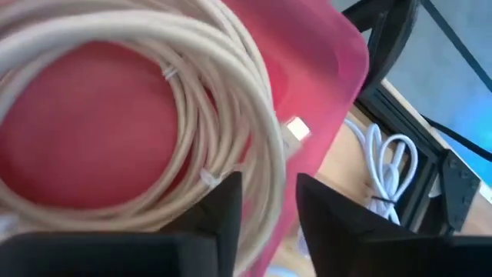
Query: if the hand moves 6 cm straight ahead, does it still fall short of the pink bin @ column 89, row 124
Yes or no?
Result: No.
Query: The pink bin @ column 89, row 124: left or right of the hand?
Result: From what I can see, left.
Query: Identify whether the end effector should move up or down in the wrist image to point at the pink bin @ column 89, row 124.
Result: Shift up.
